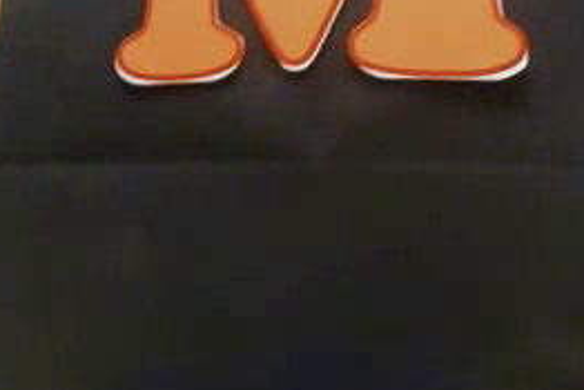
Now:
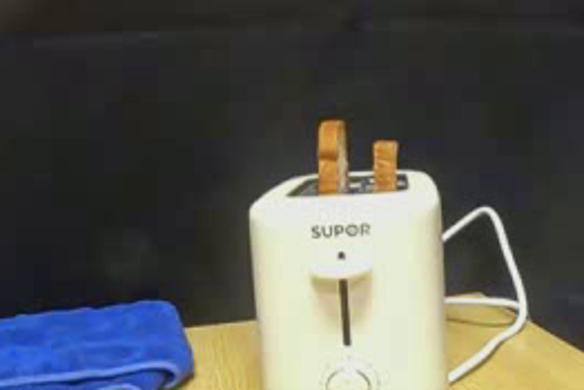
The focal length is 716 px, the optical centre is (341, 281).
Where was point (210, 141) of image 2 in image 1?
[531, 274]
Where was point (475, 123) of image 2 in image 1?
out of view
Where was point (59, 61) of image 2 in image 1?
[397, 178]
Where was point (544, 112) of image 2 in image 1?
out of view
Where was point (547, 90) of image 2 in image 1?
out of view
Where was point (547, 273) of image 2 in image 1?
out of view
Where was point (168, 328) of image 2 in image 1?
out of view
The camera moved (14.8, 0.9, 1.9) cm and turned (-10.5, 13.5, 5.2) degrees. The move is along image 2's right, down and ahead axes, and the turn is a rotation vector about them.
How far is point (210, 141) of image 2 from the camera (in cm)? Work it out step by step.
In image 1: (531, 274)
Lens distortion: too large to triangulate
Depth by eye ≈ 66.8 cm
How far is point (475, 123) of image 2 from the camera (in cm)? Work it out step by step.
In image 1: out of view, so can't triangulate
Depth by eye ≈ 73.2 cm
